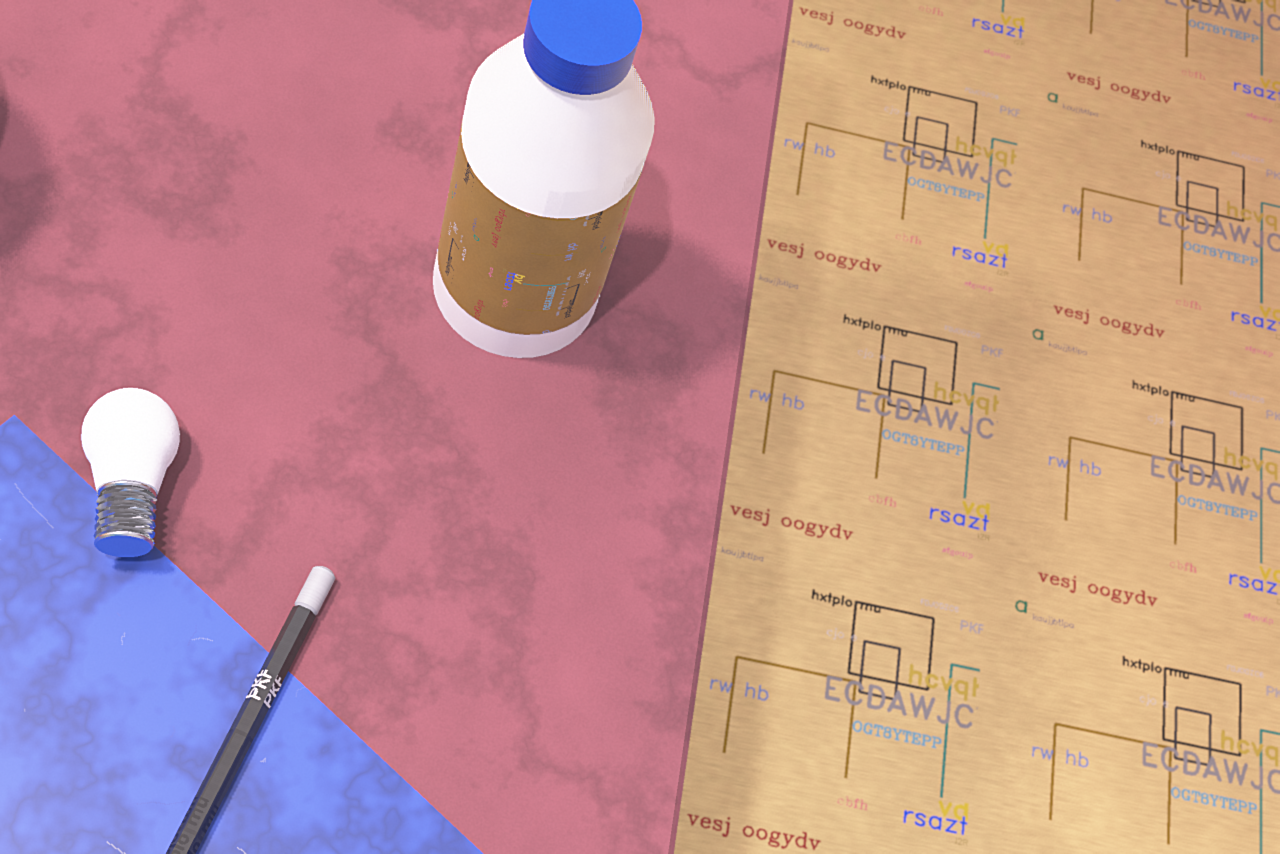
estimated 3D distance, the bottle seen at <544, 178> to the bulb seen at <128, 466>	5.7 inches
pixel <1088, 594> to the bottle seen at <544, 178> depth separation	37.4 inches
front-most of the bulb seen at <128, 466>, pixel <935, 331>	the bulb seen at <128, 466>
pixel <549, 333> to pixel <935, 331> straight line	38.9 inches
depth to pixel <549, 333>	25.4 inches
